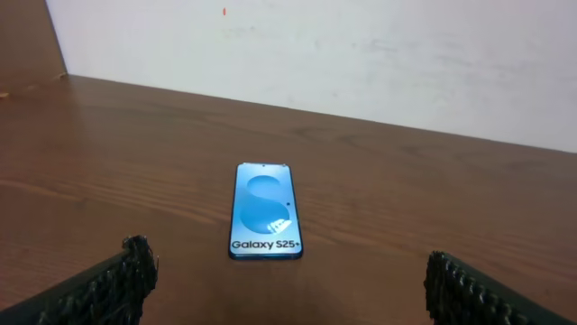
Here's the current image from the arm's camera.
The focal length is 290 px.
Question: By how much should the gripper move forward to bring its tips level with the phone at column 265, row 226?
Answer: Roughly 18.2 cm.

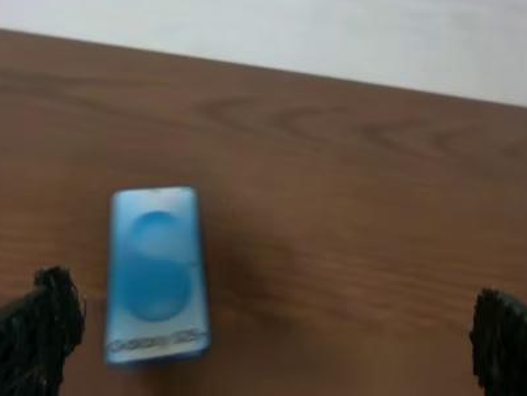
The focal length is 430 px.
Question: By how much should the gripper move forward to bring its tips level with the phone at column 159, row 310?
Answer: Roughly 17.2 cm.

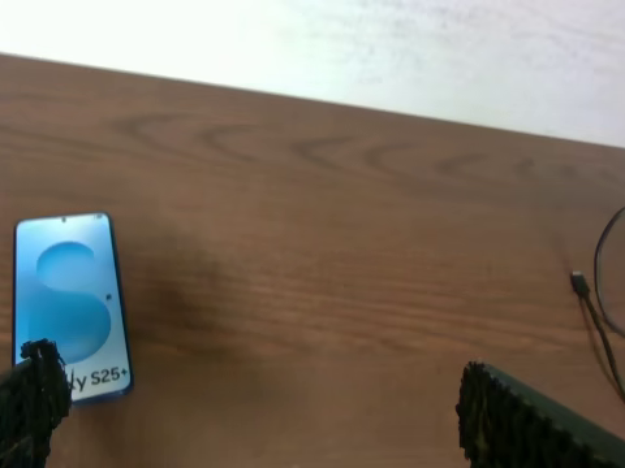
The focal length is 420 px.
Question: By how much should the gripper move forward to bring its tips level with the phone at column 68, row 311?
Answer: Roughly 18.1 cm.

